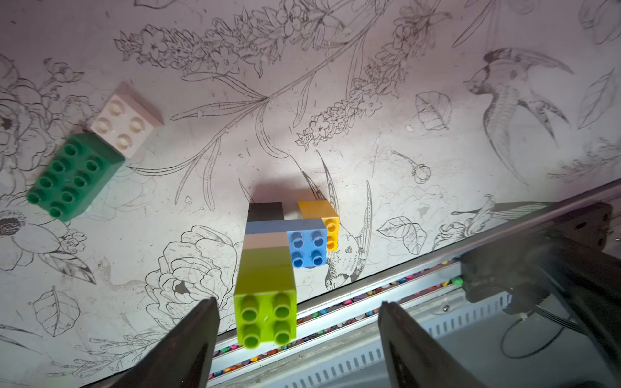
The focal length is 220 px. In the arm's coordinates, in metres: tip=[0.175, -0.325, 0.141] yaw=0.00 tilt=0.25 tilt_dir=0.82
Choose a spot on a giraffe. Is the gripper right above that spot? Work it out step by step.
Giraffe: at (266, 269)
Spot straight below the gripper: (292, 268)
Error right in the image ≈ -0.015 m
Error up in the image ≈ 0.000 m
Image right, in the arm's axes = (cos(yaw), sin(yaw)) = (cos(0.00), sin(0.00)) = (1.000, 0.000)
Image up, in the arm's axes = (-sin(yaw), cos(yaw)) = (0.000, 1.000)
Move = error right × image right + error up × image up = -0.015 × (1.000, 0.000) + 0.000 × (0.000, 1.000) = (-0.015, 0.000) m
Target = tip + move = (0.175, -0.325) + (-0.015, 0.000) = (0.160, -0.325) m
Length of the move = √((-0.015)² + 0.000²) = 0.015 m
Lined up (within 0.02 m)? 0.015 < 0.02, so yes
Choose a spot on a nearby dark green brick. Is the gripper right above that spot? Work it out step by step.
Nearby dark green brick: at (71, 175)
Spot straight below the gripper: (292, 268)
Error right in the image ≈ -0.161 m
Error up in the image ≈ 0.038 m
Image right, in the arm's axes = (cos(yaw), sin(yaw)) = (cos(0.00), sin(0.00)) = (1.000, 0.000)
Image up, in the arm's axes = (-sin(yaw), cos(yaw)) = (0.000, 1.000)
Move = error right × image right + error up × image up = -0.161 × (1.000, 0.000) + 0.038 × (0.000, 1.000) = (-0.161, 0.038) m
Target = tip + move = (0.175, -0.325) + (-0.161, 0.038) = (0.014, -0.287) m
Length of the move = √((-0.161)² + 0.038²) = 0.165 m
Lined up (within 0.02 m)? 0.165 ≥ 0.02, so no
